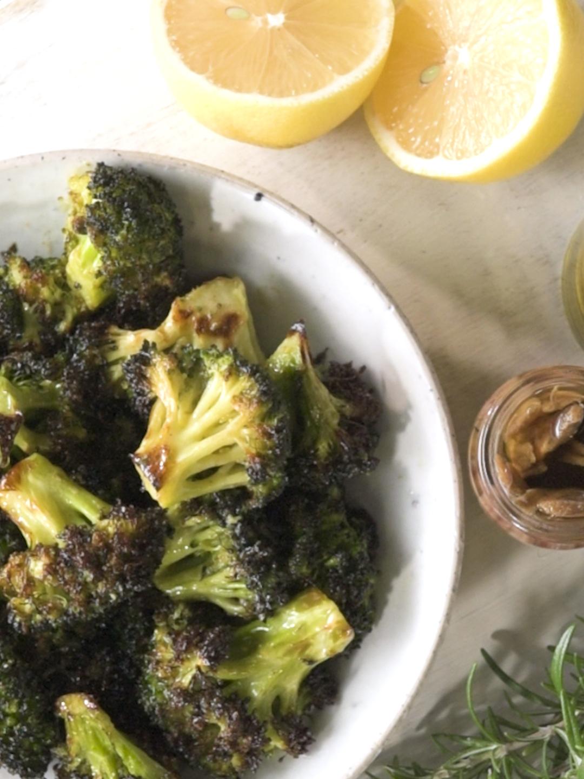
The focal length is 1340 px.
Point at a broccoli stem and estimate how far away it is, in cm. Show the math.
Location: (283, 652)
Edges: (227, 694), (334, 605)
Size in the image = √((334 − 227)² + (694 − 605)²) = 139 px
Physical size ≈ 3.9 cm
Distance from the camera = focal length × physical size ÷ size in the image = 1340 × 3.9 ÷ 139 = 37.6 cm
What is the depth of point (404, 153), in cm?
39.4
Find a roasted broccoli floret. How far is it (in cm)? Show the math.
Location: (240, 681)
Edges: (157, 721), (350, 628)
Size in the image = √((350 − 157)² + (721 − 628)²) = 214 px
Physical size ≈ 6.0 cm
Distance from the camera = focal length × physical size ÷ size in the image = 1340 × 6.0 ÷ 214 = 37.6 cm
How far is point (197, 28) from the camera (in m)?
0.382
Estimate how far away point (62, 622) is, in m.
0.363
